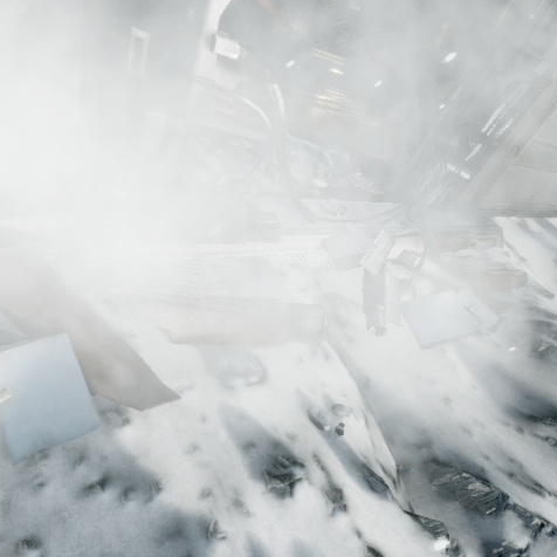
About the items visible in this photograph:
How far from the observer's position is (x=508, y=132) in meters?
5.67

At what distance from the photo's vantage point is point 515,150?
6084mm

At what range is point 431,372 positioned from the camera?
357cm

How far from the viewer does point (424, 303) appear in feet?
12.6

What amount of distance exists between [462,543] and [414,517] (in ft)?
2.68

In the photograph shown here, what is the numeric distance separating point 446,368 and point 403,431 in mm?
1006

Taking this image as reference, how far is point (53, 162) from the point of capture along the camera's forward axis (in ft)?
9.43

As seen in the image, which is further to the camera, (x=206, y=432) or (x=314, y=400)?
(x=314, y=400)

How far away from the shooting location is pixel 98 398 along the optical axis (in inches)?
80.9

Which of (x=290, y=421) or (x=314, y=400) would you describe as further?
(x=314, y=400)

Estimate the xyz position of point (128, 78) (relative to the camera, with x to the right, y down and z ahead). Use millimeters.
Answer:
(-940, -1243, 2345)

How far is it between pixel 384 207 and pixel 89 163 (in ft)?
11.9

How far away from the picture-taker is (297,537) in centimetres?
175

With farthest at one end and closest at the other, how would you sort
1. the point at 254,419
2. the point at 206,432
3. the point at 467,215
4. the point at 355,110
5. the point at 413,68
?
1. the point at 413,68
2. the point at 355,110
3. the point at 467,215
4. the point at 254,419
5. the point at 206,432

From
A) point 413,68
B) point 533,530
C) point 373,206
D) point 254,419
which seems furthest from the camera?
point 413,68

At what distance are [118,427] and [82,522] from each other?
0.44m

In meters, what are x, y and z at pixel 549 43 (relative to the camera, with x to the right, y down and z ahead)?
(2.59, -2.24, 3.69)

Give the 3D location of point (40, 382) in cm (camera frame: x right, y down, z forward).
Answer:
(-123, 54, 190)

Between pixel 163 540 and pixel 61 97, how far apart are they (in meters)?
2.78

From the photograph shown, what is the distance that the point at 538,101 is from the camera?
545 cm

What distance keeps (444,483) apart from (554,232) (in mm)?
7812

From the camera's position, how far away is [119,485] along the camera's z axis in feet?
5.63

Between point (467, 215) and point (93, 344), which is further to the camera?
point (467, 215)
